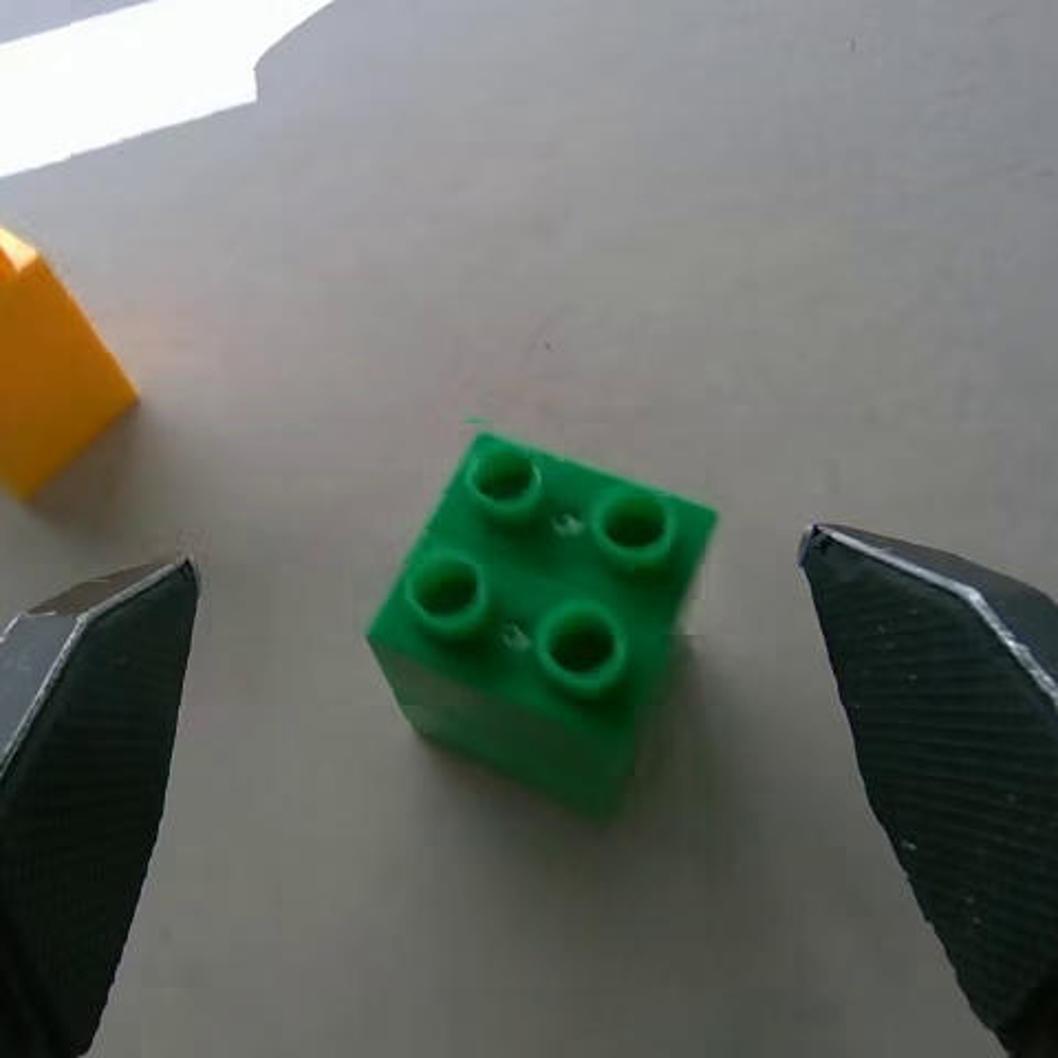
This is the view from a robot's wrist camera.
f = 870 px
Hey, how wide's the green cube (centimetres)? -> 3.0 centimetres.
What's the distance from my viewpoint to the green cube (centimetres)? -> 9.4 centimetres.
